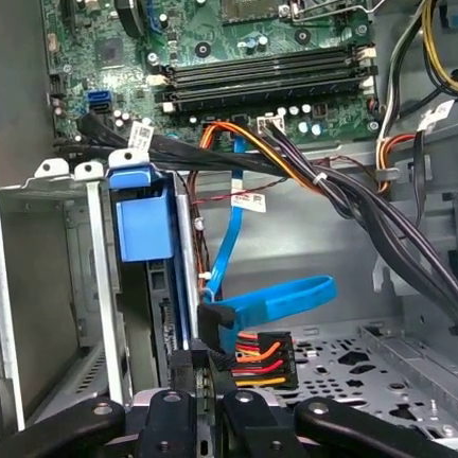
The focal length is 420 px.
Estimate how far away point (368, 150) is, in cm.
31.7
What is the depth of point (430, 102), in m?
0.317
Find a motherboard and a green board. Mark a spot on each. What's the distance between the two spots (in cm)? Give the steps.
Motherboard: pixel (172, 39), depth ≈ 32.0 cm
Green board: pixel (92, 57), depth ≈ 32.5 cm
Offset across the image ≈ 6.3 cm
Depth offset = 32.5 - 32.0 = 0.5 cm
Distance = sqrt(offset across the image^2 + depth offset^2) = sqrt(6.3^2 + 0.5^2) = 6.3 cm
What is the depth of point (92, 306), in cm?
33.7
